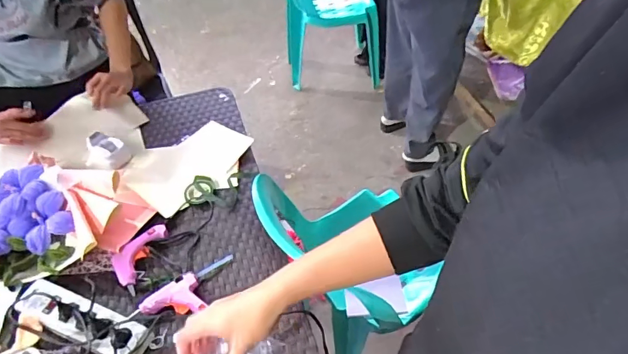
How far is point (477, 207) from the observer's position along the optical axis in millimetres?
263

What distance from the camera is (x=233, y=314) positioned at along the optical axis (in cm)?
46.2

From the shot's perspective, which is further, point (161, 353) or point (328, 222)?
point (328, 222)

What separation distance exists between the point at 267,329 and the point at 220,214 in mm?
454

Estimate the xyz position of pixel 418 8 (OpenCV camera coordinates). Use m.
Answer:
(0.308, -0.496, 1.288)

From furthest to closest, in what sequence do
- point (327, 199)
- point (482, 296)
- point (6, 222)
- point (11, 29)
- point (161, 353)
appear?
1. point (327, 199)
2. point (11, 29)
3. point (6, 222)
4. point (161, 353)
5. point (482, 296)

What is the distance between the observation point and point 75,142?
1035mm

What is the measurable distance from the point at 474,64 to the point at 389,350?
1710 mm

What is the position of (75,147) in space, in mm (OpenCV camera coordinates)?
(-567, -69, 1040)

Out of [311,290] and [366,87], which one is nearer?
[311,290]

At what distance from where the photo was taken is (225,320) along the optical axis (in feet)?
1.513

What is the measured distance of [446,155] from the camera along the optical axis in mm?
1809

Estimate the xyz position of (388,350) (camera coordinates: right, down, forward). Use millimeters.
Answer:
(228, 532, 1325)

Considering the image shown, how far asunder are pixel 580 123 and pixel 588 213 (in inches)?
1.73

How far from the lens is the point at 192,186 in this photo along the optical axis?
0.914 m

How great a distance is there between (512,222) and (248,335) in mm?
318

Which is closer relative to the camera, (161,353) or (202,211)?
(161,353)

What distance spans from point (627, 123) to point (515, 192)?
0.062m

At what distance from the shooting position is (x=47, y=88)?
1.089 metres

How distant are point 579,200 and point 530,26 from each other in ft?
4.541

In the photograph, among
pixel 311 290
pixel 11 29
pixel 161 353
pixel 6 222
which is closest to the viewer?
pixel 311 290

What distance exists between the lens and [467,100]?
200.6cm

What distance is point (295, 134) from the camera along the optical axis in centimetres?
202.2
